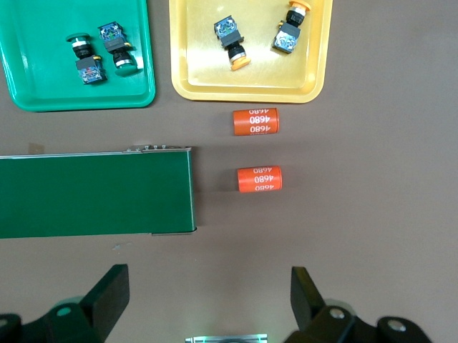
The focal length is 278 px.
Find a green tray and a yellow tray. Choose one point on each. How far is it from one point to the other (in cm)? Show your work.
Green tray: pixel (43, 100), depth ≈ 50.0 cm
Yellow tray: pixel (250, 79), depth ≈ 50.5 cm
Offset in the image plane ≈ 38.1 cm
Depth offset = 50.5 - 50.0 = 0.5 cm
Straight-line distance = √(offset in the image plane² + depth offset²) = √(38.1² + 0.5²) = 38.1 cm
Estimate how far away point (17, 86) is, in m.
0.482
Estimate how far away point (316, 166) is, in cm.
55.4
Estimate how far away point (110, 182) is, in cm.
47.9
